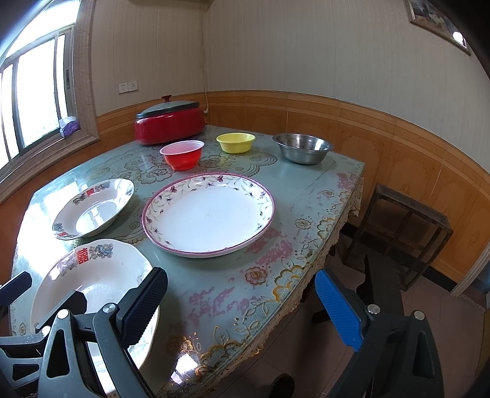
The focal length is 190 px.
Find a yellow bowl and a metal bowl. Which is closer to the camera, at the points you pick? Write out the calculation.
Yellow bowl: at (233, 143), depth ~ 49.9 cm
Metal bowl: at (298, 148), depth ~ 42.8 cm
Comparison: 42.8 < 49.9
Answer: metal bowl
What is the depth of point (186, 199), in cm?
33.7
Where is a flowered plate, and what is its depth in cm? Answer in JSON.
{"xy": [210, 214], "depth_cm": 30.1}
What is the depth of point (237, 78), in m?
1.35
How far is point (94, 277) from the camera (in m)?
0.18
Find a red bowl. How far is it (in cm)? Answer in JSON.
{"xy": [182, 155], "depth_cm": 41.3}
